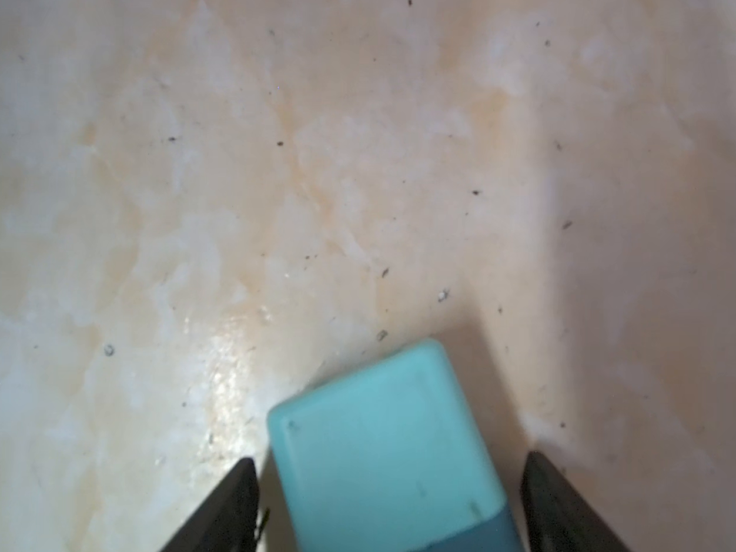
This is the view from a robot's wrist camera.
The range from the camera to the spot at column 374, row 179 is 11.0cm.
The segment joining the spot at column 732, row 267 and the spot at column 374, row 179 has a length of 9.7cm.
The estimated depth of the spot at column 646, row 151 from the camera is 10.4cm.
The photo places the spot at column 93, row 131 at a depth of 12.0cm.
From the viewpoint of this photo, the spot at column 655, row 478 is 9.7cm away.
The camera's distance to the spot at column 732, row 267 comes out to 9.9cm.
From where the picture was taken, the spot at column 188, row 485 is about 10.7cm away.
